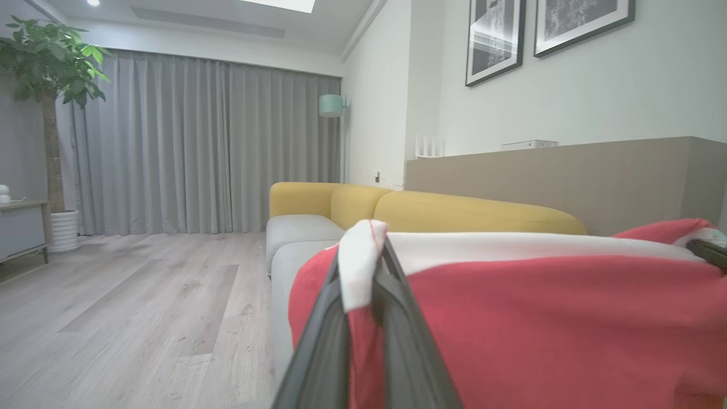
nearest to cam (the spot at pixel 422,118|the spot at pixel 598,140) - the spot at pixel 598,140
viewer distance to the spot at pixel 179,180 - 3.26 metres
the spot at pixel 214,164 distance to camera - 3.38 metres
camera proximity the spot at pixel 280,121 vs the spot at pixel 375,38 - the spot at pixel 375,38
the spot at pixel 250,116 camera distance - 3.44 metres
